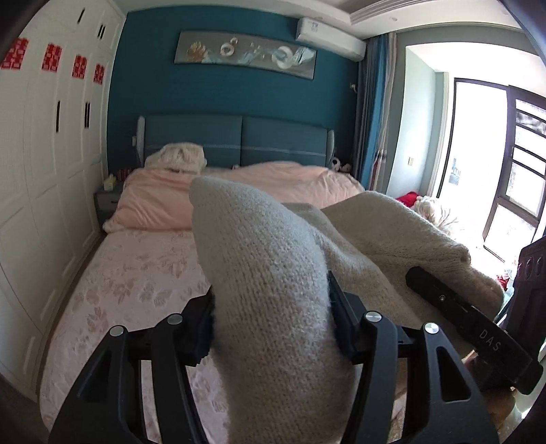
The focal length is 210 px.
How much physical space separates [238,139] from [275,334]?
193.7 centimetres

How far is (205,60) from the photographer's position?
1504 millimetres

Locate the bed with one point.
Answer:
[136,284]

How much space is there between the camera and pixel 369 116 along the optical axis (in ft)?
6.22

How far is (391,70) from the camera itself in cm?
157.4

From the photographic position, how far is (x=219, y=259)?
0.10m

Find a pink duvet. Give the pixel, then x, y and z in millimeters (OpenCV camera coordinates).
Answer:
(163, 198), at (-568, -121, 991)

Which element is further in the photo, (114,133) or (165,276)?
(114,133)

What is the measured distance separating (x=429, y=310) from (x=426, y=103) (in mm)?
2783

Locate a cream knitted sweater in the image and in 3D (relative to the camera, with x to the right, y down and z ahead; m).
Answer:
(273, 308), at (0.000, 0.034, 0.079)

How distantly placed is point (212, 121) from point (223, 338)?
1.94 meters

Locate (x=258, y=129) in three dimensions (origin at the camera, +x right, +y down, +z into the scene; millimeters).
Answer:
(-138, -874, 1856)

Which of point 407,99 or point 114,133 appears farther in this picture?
point 407,99

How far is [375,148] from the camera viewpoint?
6.464 ft

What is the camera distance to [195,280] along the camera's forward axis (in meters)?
0.69

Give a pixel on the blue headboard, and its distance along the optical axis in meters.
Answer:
[239, 144], 1.822 meters

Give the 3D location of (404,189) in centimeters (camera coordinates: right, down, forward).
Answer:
(154.6, -38.5, 211.6)

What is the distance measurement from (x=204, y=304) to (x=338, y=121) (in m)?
2.53

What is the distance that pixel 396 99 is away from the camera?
1698 mm

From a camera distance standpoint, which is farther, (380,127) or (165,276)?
(380,127)

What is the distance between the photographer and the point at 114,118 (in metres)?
1.43
